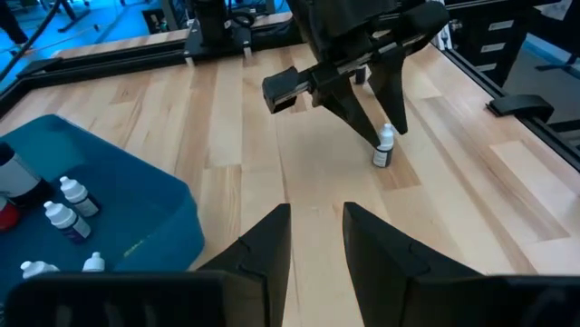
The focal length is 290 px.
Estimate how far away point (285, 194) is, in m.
0.297
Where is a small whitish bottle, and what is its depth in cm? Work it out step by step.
Position in the image: (383, 151)
Endpoints: (380, 167), (388, 124)
Size in pixels = sqrt((388 - 380)^2 + (167 - 124)^2) = 44 px
Real size: about 4.6 cm
Depth = focal length * real size / size in pixels = 290 * 4.6 / 44 = 30.3 cm
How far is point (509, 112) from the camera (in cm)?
33.7
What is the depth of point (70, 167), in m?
0.363
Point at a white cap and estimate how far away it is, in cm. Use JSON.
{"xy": [61, 214], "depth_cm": 26.0}
